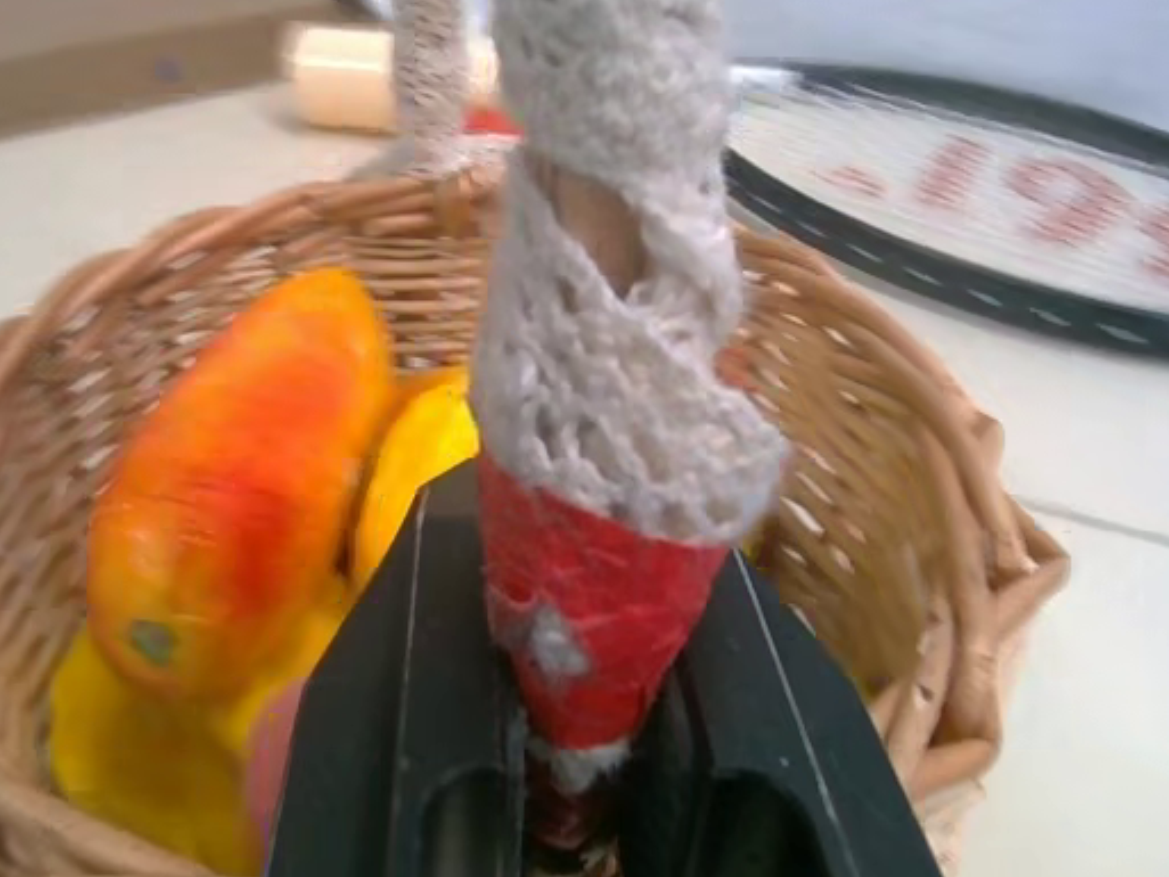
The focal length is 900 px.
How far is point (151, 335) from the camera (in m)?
0.209
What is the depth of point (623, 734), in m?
0.063
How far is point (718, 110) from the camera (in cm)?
5.6
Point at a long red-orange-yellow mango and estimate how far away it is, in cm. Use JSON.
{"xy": [222, 511], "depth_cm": 16.0}
